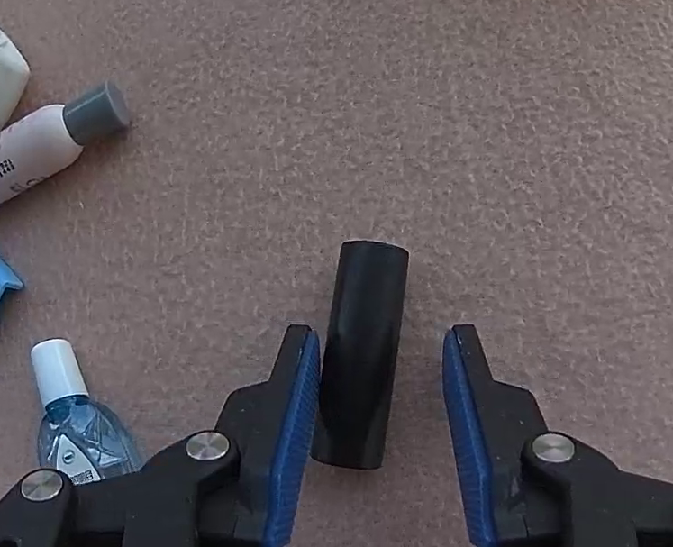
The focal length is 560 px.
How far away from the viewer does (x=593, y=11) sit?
14.4cm

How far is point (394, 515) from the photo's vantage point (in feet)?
0.42

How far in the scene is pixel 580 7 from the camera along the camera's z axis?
0.476 ft

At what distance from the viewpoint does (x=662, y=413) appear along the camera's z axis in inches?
4.76

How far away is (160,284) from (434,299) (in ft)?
0.24

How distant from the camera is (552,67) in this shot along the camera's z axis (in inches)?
5.61

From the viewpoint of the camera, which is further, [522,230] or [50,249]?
[50,249]

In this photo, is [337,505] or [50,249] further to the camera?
[50,249]

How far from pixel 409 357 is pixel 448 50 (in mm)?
86

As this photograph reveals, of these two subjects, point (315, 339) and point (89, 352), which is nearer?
point (315, 339)

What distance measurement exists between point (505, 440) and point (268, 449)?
3.8 centimetres

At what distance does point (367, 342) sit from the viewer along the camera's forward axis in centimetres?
12.3

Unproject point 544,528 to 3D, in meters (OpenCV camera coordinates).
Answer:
(0.028, 0.037, 0.070)

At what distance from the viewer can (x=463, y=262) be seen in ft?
0.45

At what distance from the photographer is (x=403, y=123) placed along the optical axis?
0.15m

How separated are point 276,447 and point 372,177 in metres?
0.08

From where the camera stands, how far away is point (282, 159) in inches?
5.88

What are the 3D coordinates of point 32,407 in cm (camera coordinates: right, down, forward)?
(-9.1, 4.3, 14.7)

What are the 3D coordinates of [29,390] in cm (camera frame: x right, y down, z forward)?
(-9.3, 3.8, 14.9)

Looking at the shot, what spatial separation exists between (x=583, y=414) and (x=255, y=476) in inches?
3.36
